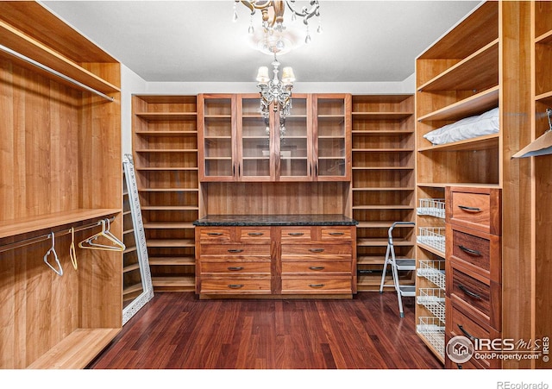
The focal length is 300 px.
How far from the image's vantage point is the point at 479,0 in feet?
6.97

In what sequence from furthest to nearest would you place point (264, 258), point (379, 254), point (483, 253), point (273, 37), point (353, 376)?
point (379, 254), point (264, 258), point (273, 37), point (483, 253), point (353, 376)

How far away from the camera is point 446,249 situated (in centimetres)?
193

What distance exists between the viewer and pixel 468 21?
175 cm

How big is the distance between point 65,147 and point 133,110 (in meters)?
1.40

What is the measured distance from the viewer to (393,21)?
239 cm

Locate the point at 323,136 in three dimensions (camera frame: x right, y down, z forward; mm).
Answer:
(544, -669, 3479)

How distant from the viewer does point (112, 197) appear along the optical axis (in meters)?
2.35

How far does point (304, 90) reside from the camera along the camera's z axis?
3795 millimetres

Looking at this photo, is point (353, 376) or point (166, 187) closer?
point (353, 376)

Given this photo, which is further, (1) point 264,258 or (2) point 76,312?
(1) point 264,258

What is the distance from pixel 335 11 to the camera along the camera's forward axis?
87.7 inches

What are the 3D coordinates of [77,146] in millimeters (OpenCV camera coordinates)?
(-1527, -371, 2309)

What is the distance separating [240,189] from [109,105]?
180cm

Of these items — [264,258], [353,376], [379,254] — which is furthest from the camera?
[379,254]

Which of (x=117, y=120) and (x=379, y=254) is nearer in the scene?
(x=117, y=120)

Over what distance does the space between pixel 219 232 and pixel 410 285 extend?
2263 mm

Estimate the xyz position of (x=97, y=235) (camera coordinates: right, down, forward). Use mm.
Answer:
(-1310, 303, 2201)

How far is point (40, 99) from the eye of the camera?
6.46 feet

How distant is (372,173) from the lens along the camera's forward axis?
3781 millimetres

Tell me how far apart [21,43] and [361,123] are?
3257mm

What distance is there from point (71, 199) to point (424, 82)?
284 centimetres

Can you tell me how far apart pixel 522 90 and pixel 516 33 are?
0.91 ft
